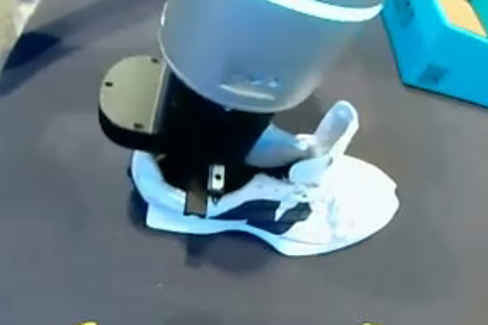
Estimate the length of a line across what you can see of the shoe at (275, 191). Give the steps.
Physical size ≈ 26.4 cm
Endpoints: (146, 222), (376, 168)
Size in pixels = sqrt((376 - 146)^2 + (222 - 168)^2) = 236 px
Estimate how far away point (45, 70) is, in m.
0.463
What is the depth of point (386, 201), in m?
0.370
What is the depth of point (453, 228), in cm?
42.3
